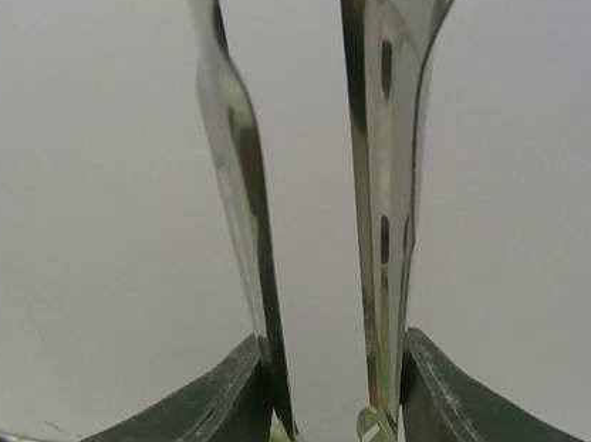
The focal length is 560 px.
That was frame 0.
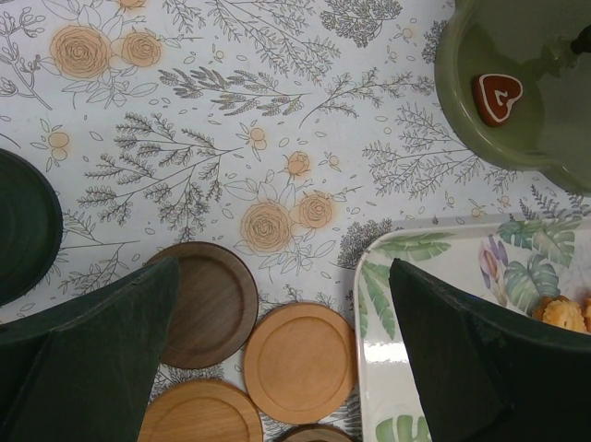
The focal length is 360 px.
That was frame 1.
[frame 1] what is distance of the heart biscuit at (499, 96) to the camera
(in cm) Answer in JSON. {"answer_cm": 31.2}
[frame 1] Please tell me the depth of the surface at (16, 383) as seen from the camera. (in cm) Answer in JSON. {"answer_cm": 6.2}
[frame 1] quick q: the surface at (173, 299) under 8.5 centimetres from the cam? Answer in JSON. {"answer": false}
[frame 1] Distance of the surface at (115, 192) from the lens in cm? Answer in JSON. {"answer_cm": 25.4}
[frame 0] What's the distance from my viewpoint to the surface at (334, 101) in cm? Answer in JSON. {"answer_cm": 34.4}
